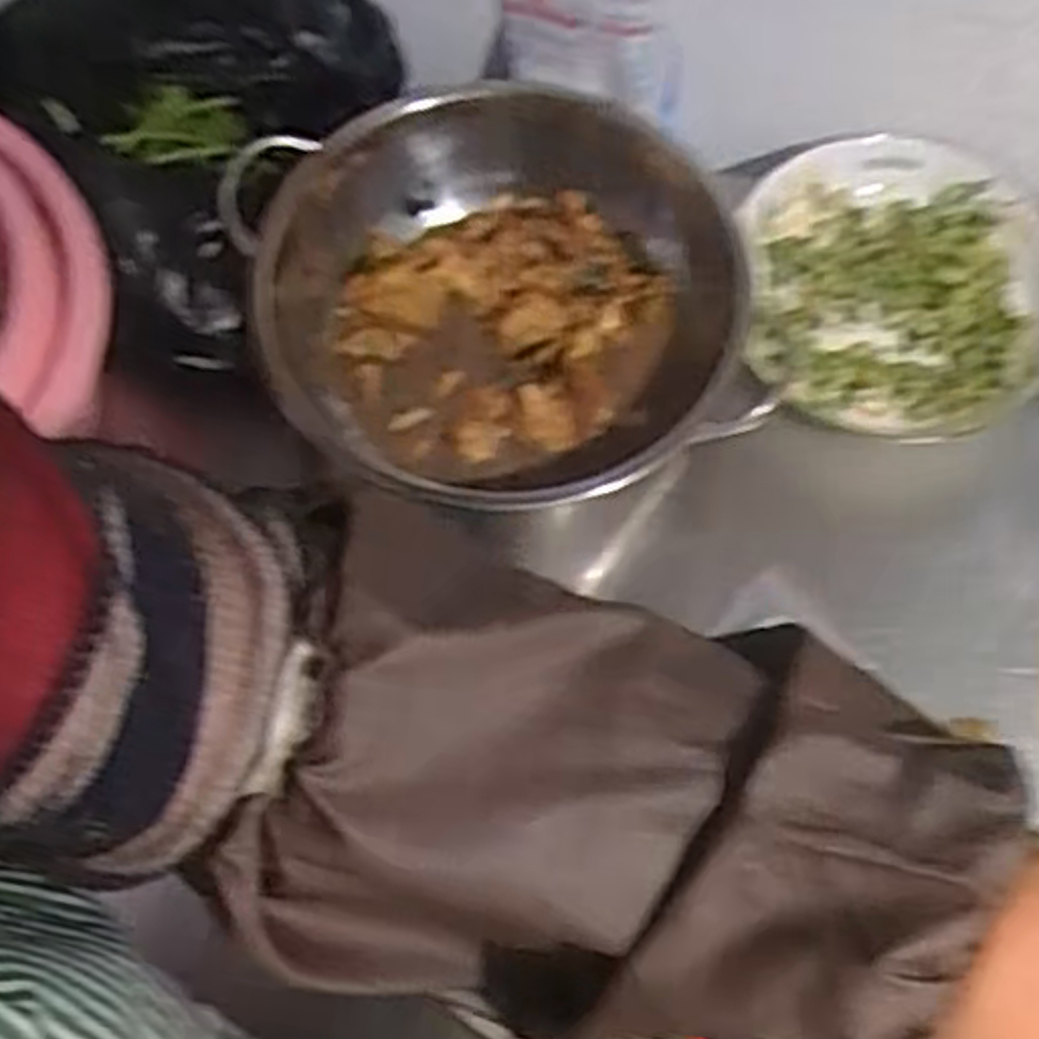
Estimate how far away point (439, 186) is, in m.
0.64
